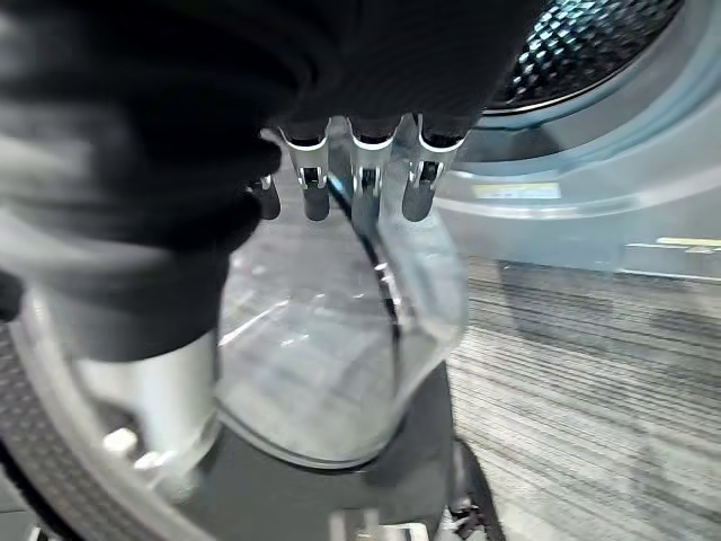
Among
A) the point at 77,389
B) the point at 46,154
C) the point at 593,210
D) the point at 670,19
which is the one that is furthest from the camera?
the point at 593,210

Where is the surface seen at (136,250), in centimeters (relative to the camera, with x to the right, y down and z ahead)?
(-3.6, -0.6, 6.1)

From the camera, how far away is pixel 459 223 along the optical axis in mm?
478

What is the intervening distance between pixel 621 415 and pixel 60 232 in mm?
619

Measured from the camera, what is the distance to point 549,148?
31.9 cm

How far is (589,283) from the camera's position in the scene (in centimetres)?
54.6

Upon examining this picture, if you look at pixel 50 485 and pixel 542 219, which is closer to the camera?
pixel 50 485

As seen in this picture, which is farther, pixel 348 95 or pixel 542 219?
pixel 542 219

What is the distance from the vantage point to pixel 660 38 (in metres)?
0.212

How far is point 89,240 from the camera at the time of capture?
0.061 metres

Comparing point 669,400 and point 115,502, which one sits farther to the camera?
point 669,400

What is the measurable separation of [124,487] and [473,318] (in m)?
0.592

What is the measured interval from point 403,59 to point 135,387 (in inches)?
3.43

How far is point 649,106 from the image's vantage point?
0.247 meters

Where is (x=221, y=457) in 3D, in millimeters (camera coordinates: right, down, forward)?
(-59, 81, 171)

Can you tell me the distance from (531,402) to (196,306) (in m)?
0.592

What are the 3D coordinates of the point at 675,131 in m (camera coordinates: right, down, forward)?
(0.240, -0.113, 0.254)

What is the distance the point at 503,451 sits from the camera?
54.4 centimetres

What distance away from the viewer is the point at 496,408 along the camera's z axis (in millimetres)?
568

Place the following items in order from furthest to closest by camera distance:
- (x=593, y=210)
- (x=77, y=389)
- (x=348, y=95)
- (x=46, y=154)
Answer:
(x=593, y=210) > (x=77, y=389) > (x=348, y=95) > (x=46, y=154)

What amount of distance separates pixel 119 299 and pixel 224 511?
0.135 m

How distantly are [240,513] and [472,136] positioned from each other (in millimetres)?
372

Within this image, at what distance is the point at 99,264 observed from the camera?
6.2 cm
